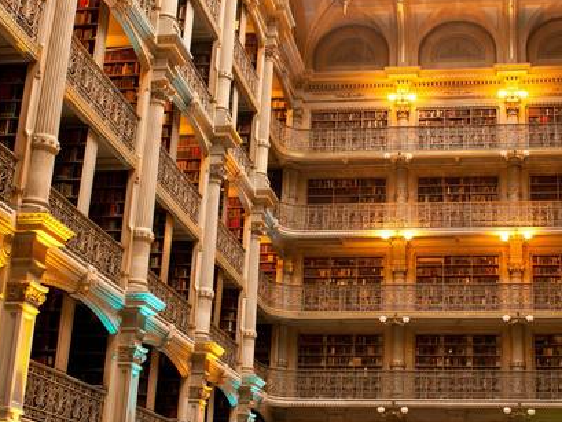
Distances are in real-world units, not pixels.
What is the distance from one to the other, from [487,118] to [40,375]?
1532cm

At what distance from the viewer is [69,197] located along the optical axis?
12.8 metres

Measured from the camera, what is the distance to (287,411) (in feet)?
73.1

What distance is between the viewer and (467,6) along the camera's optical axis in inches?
951

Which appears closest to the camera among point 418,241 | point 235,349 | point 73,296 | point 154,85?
point 73,296

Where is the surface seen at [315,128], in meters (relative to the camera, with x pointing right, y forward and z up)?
(0.93, 24.53, 2.15)

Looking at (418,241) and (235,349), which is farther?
(418,241)

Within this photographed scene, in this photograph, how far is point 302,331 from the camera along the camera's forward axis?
23.0 metres

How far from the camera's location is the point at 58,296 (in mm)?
12951

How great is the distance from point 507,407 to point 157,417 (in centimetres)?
909

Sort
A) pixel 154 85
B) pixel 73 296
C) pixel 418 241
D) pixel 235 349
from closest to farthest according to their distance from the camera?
pixel 73 296
pixel 154 85
pixel 235 349
pixel 418 241

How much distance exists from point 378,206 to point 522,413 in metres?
6.06

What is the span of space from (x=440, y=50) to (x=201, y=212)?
1038 centimetres

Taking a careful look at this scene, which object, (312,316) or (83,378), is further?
(312,316)

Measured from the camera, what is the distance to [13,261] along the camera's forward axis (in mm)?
10546

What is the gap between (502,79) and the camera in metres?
23.6

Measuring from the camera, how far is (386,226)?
73.7 feet

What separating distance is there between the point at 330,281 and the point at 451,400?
14.8 ft

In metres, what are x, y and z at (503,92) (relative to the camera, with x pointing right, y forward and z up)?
(5.71, 23.49, 3.04)

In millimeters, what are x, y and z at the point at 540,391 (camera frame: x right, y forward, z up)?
(5936, 20629, -4124)

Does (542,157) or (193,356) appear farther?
(542,157)

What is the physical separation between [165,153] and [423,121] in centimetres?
1015

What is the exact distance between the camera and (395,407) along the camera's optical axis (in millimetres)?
21186
